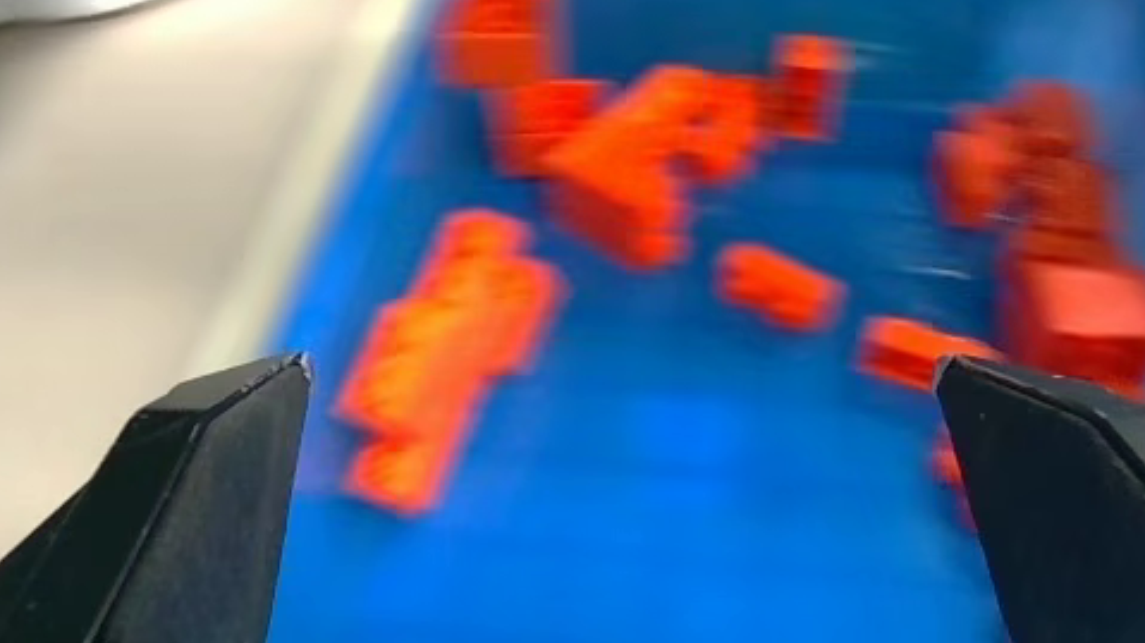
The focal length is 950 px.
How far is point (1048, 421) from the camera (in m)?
0.082
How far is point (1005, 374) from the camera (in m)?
0.092
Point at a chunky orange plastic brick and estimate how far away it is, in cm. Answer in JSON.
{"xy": [1100, 323], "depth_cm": 22.4}
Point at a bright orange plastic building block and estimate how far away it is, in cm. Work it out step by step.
Position in the image: (758, 278)
Endpoints: (764, 316), (789, 259)
Size in the image = sqrt((789 - 764)^2 + (316 - 259)^2) = 62 px
Actual size ≈ 1.9 cm
Depth = focal length * actual size / size in the image = 950 * 1.9 / 62 = 29.1 cm
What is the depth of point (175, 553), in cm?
6.9
